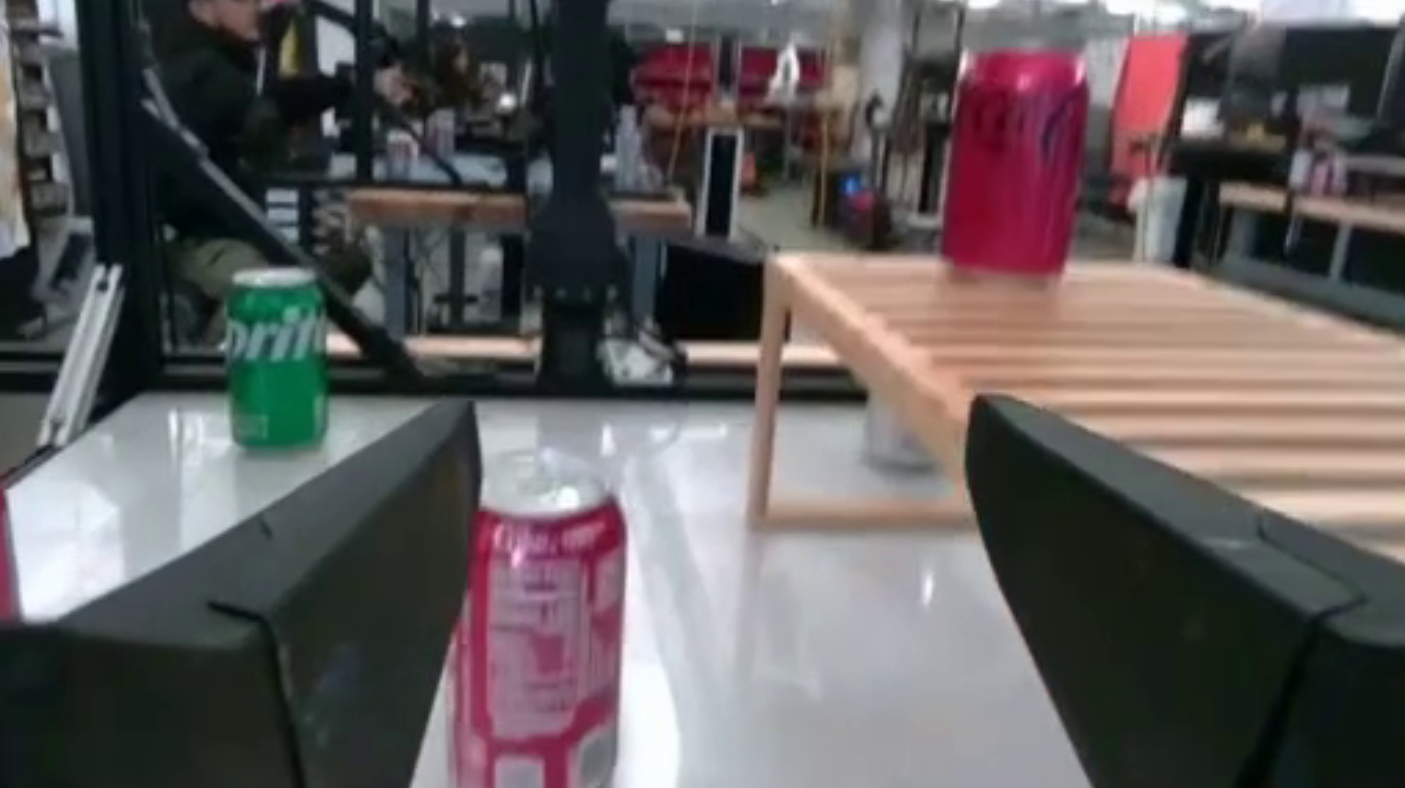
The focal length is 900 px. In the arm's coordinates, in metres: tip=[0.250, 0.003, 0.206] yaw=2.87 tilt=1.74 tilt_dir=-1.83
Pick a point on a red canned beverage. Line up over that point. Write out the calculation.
Red canned beverage: at (543, 617)
Where the gripper would land: below the picture
Error right in the picture: about -0.038 m
Error up in the picture: about 0.176 m
Picture right, in the arm's axes = (cos(yaw), sin(yaw)) = (cos(2.87), sin(2.87)) = (-0.963, 0.268)
Picture up, in the arm's axes = (-sin(yaw), cos(yaw)) = (-0.268, -0.963)
Move = error right * picture right + error up * picture up = -0.038 * (-0.963, 0.268) + 0.176 * (-0.268, -0.963) = (-0.011, -0.180) m
New position = tip + move = (0.250, 0.003) + (-0.011, -0.180) = (0.239, -0.177) m
Length of the move = sqrt((-0.011)^2 + (-0.180)^2) = 0.180 m
Lined up before moving (within 0.02 m)? 0.180 >= 0.02, so no
